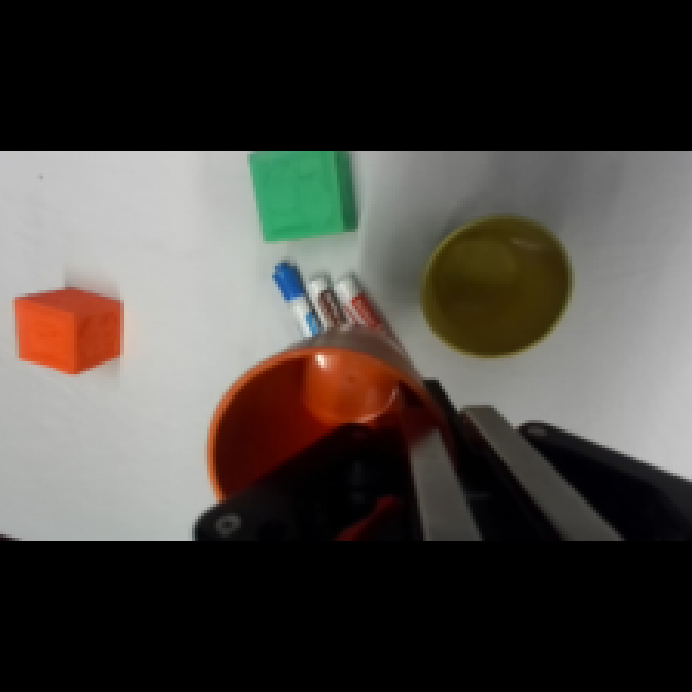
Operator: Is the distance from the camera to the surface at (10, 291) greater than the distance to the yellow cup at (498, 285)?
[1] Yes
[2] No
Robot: 1
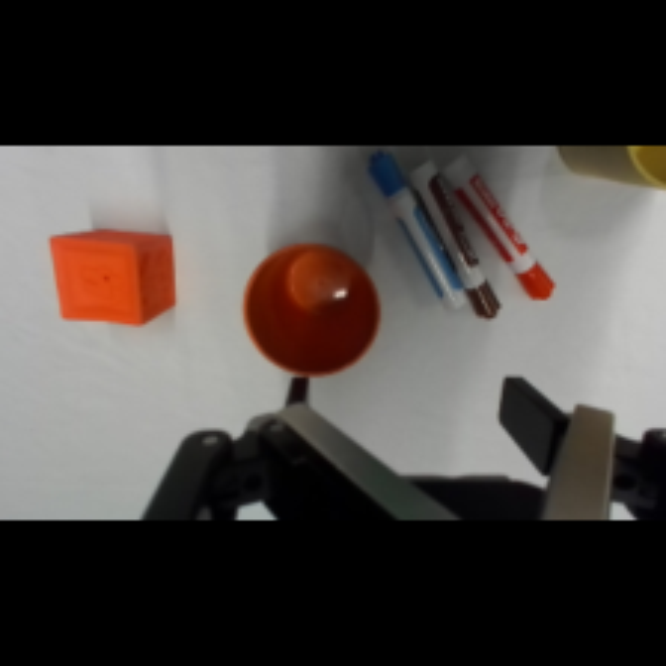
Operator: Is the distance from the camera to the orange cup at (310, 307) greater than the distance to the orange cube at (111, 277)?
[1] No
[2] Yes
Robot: 2
